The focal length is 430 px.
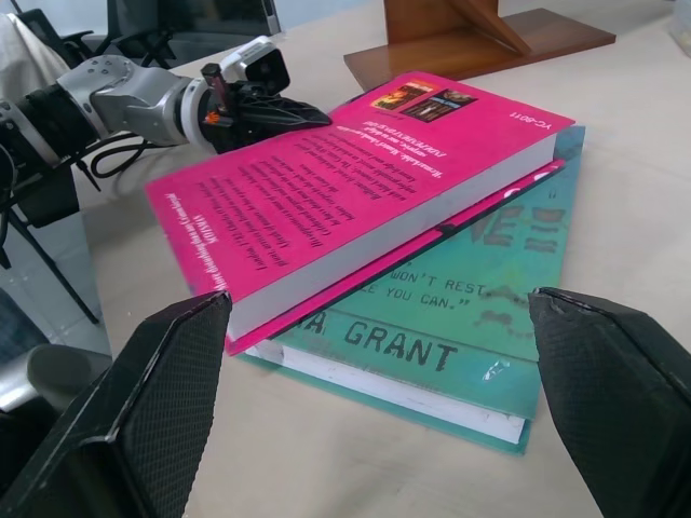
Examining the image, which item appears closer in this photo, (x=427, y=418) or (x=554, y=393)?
(x=554, y=393)

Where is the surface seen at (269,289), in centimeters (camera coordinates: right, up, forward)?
(-3.2, -1.3, 19.8)

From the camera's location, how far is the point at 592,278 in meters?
0.241

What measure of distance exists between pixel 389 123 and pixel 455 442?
21.0 cm

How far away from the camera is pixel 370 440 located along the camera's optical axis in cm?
19.4

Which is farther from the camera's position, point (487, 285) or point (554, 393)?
point (487, 285)

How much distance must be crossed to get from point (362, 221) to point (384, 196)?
2.4 cm

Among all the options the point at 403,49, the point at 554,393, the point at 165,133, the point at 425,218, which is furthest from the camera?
the point at 403,49

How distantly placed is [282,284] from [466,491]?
117 millimetres

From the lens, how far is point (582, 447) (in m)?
0.077

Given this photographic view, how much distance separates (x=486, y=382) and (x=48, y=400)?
0.393 m

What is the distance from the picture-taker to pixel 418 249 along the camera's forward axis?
0.233 m

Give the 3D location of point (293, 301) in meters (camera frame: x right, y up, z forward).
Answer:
(-0.023, -0.020, 0.212)

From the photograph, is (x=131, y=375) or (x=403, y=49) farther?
(x=403, y=49)

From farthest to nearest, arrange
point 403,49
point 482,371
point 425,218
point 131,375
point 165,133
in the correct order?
1. point 403,49
2. point 165,133
3. point 425,218
4. point 482,371
5. point 131,375

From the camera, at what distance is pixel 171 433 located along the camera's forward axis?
0.220 ft

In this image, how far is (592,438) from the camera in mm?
74

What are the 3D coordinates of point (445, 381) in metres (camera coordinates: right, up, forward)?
(0.044, -0.050, 0.176)

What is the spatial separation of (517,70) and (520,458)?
439 mm

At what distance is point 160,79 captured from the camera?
378mm

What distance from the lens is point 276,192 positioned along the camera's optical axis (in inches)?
10.14

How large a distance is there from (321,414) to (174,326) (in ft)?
0.497

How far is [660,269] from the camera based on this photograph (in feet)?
0.787
